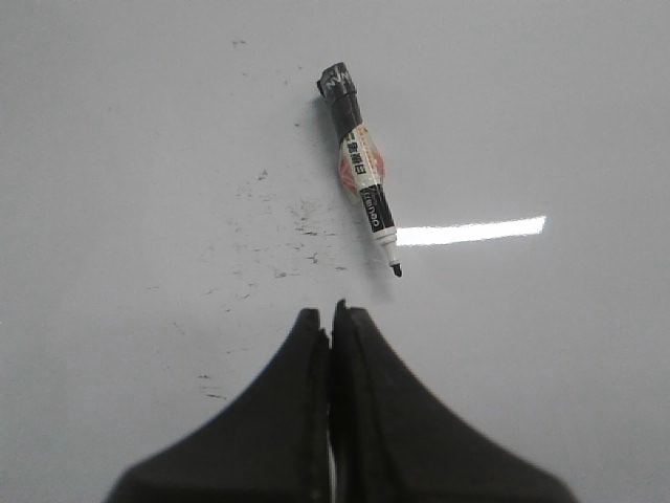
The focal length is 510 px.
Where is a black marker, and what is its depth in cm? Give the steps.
Pixel: (361, 162)
Opposite edges: (335, 64), (380, 245)
Span in pixels = √((380 - 335)² + (245 - 64)²) = 187 px
Physical span ≈ 11.6 cm
Distance = focal length · physical span / span in pixels = 510 · 11.6 / 187 = 31.6 cm
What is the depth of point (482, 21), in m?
0.348
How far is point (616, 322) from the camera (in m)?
0.332
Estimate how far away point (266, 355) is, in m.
0.335
